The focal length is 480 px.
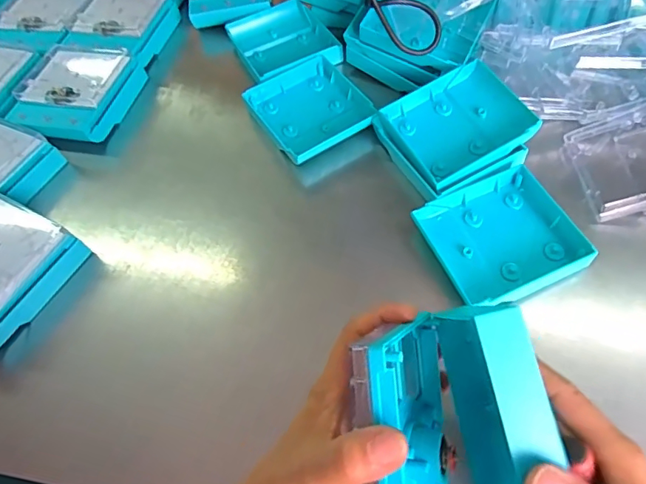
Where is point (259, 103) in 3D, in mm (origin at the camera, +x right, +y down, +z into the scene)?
(-66, -150, 509)

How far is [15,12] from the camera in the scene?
611 mm

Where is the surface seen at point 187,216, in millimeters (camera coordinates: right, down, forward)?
(-125, -26, 459)

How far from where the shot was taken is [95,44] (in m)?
0.567

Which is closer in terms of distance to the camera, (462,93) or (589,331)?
(589,331)

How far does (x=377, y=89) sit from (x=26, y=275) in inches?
15.31

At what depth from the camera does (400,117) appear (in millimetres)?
460

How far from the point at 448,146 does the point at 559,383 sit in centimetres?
25.2

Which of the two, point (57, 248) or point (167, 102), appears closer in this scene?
point (57, 248)

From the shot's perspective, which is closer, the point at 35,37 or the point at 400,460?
the point at 400,460

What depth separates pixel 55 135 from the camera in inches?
19.33

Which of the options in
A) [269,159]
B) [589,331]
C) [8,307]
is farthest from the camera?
[269,159]

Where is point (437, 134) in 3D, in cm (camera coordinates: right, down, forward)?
(11.2, -10.5, 44.6)

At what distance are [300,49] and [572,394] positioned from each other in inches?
18.97

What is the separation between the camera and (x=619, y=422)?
0.316 metres

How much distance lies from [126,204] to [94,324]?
0.372 ft

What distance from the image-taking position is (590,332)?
1.138 ft

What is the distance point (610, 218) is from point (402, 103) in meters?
0.216

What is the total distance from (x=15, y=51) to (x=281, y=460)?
0.547 metres

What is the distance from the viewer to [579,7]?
1.527 feet

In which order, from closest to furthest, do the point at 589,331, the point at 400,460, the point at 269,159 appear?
the point at 400,460 < the point at 589,331 < the point at 269,159

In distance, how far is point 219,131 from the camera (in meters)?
0.517

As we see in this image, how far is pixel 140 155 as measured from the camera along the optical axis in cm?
50.7
